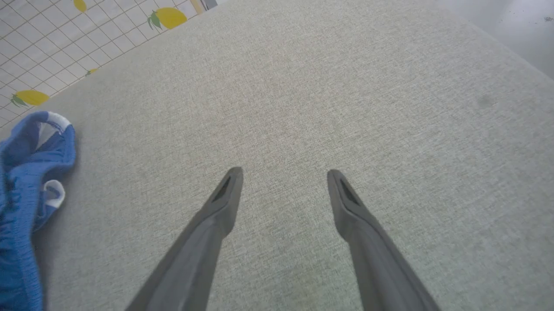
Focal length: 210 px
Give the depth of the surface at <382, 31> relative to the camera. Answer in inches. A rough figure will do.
About 8 in from the camera.
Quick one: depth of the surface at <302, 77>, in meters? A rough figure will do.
Depth: 0.19 m.
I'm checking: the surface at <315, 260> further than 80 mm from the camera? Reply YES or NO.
YES
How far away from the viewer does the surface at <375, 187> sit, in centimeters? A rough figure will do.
About 14 cm.
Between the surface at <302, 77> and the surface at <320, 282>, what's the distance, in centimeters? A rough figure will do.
roughly 16 cm
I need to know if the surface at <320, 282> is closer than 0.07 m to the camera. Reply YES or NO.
NO
